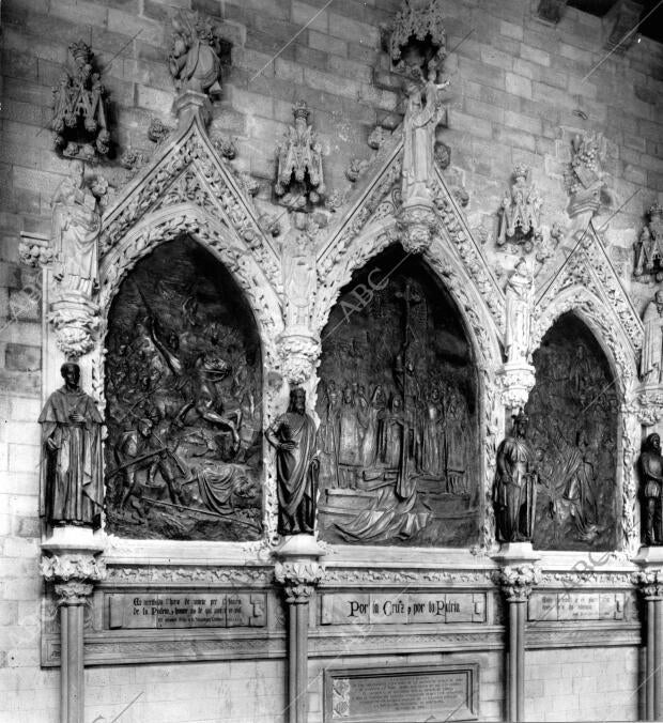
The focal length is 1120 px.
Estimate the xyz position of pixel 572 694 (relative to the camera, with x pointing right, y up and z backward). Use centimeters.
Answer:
(255, -352, -1186)

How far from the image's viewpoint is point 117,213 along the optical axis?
958 centimetres

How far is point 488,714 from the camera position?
11133mm

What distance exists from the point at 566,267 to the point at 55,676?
686 cm

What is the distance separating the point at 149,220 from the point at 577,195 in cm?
517

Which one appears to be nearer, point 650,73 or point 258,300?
point 258,300

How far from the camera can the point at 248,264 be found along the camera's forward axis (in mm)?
10266

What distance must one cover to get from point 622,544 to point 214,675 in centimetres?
522

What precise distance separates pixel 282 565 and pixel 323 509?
34.4 inches

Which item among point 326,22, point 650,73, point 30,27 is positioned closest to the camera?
point 30,27

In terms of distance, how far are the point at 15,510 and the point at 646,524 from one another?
707 centimetres

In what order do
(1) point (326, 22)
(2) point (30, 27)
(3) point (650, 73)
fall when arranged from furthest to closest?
(3) point (650, 73) > (1) point (326, 22) > (2) point (30, 27)

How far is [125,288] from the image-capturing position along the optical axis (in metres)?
9.73

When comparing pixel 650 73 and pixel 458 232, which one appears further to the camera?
pixel 650 73

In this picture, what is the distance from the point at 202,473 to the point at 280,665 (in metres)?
1.85

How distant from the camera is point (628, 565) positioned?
41.0ft

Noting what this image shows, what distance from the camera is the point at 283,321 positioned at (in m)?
10.3

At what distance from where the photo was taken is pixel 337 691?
10.2 meters

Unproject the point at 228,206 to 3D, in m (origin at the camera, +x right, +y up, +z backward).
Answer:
(-0.94, 1.40, -10.16)

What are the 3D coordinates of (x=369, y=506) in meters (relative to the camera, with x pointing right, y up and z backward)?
(0.37, -1.40, -10.81)

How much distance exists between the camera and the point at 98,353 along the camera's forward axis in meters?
9.30

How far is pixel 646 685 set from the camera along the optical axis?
12.3 metres

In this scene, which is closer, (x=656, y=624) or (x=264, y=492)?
(x=264, y=492)
